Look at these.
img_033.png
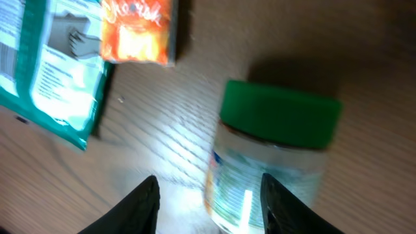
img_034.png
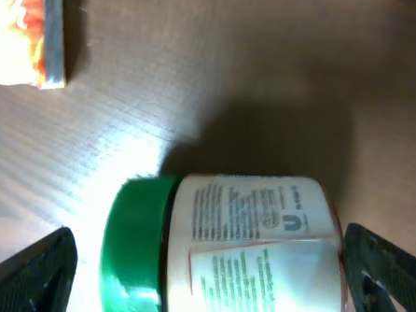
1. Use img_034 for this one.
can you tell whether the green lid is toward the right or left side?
Left.
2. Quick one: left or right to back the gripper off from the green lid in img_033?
Left.
